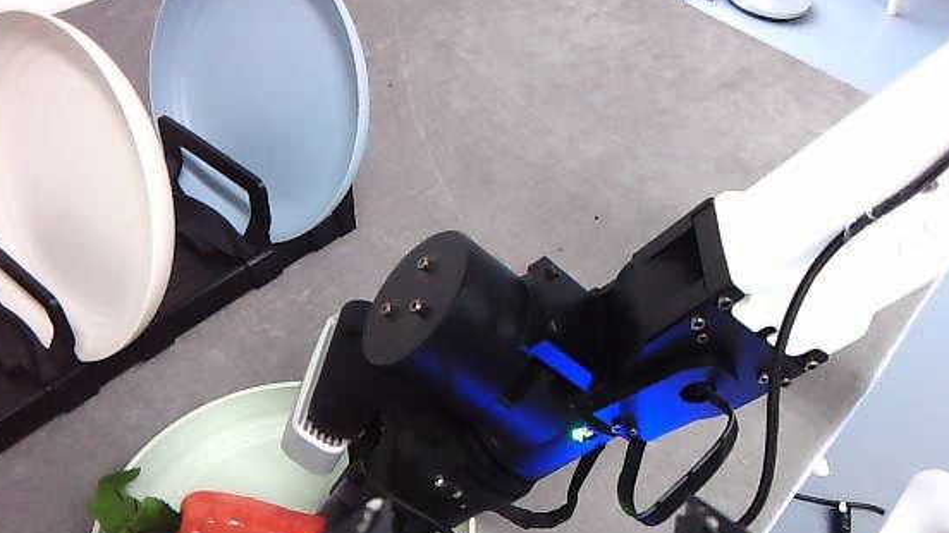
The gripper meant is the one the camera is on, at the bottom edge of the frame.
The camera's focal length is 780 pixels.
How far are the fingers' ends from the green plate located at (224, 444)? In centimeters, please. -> 38.1 cm
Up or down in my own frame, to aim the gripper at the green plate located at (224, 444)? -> down
